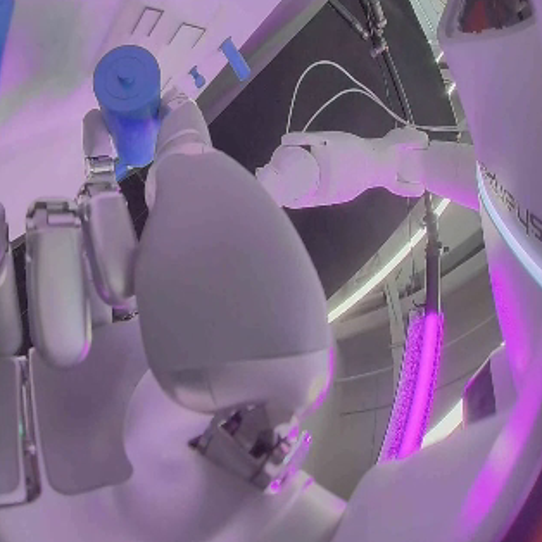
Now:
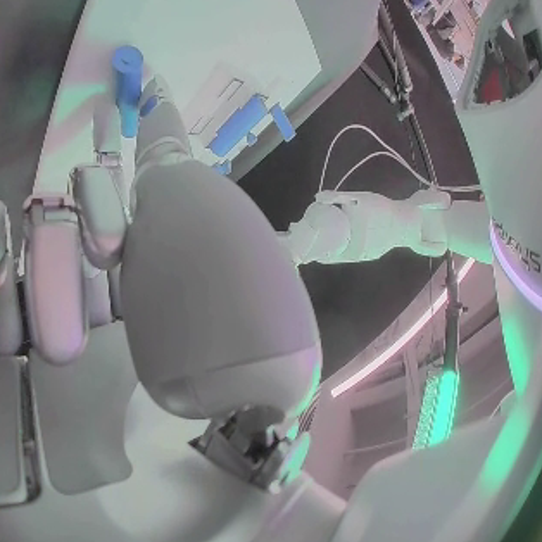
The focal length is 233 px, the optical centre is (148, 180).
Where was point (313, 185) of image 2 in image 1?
[279, 126]
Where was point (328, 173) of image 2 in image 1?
[296, 112]
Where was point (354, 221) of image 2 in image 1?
[324, 163]
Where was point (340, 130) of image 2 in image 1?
[308, 66]
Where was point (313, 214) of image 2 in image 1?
[280, 158]
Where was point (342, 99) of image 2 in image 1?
[309, 36]
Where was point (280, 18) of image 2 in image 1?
out of view
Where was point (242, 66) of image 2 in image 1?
out of view
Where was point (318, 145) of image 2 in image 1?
[285, 84]
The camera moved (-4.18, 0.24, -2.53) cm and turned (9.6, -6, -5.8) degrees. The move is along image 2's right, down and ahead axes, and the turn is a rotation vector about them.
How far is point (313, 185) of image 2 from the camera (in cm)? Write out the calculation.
Same point in image 1: (279, 126)
Lens distortion: too large to triangulate
Depth by eye: about 66.0 cm
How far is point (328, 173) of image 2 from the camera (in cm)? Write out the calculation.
Same point in image 1: (296, 112)
Lens distortion: too large to triangulate
Depth by eye: about 62.5 cm
